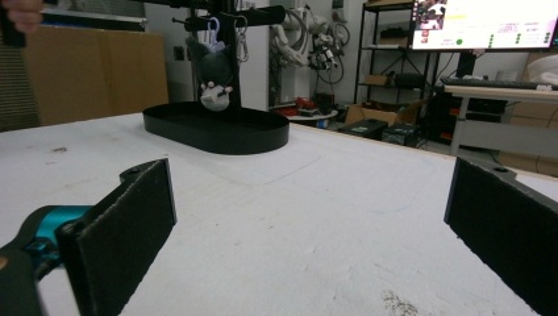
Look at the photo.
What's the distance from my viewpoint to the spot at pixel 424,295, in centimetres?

16.9 centimetres

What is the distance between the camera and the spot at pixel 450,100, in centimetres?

246.0 centimetres

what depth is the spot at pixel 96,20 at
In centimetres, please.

193.8 centimetres

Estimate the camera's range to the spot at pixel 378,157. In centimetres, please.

39.3 centimetres

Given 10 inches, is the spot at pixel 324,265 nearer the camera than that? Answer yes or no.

yes

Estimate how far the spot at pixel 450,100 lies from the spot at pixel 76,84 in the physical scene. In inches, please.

111.0 inches

